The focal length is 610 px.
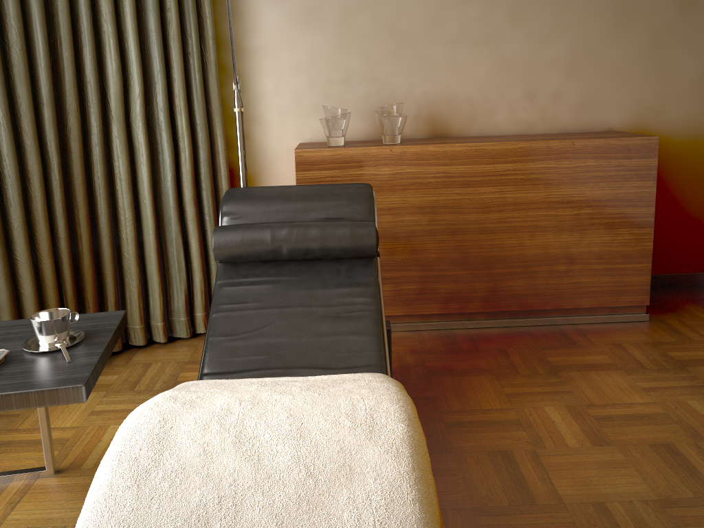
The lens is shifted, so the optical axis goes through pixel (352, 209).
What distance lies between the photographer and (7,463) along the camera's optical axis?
77.6 inches

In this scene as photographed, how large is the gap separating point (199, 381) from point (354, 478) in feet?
2.09

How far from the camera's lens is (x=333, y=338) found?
1898 mm

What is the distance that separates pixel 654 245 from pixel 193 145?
251cm

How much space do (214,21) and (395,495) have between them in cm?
241

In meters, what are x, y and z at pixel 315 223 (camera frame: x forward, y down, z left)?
(2.09, 0.05, 0.12)

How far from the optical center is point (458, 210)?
2828mm

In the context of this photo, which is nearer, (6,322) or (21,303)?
(6,322)

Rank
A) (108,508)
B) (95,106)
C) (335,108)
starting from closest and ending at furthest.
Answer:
(108,508)
(95,106)
(335,108)

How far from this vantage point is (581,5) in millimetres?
3094

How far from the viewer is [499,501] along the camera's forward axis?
170 cm

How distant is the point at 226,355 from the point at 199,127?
4.42 ft

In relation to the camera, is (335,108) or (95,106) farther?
(335,108)

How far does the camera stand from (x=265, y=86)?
10.3 feet

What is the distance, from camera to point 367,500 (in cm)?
103

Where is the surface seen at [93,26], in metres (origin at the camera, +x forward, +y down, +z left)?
(2.57, -0.77, 1.09)

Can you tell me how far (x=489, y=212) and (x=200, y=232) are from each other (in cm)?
137

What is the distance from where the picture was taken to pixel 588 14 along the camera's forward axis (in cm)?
310

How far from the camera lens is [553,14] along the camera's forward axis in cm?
310

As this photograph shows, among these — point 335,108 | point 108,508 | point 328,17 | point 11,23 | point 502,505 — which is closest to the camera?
point 108,508

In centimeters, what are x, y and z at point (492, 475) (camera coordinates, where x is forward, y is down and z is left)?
(182, 80, -42)

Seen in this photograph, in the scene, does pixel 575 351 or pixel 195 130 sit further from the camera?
pixel 195 130

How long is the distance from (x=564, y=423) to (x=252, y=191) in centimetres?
138
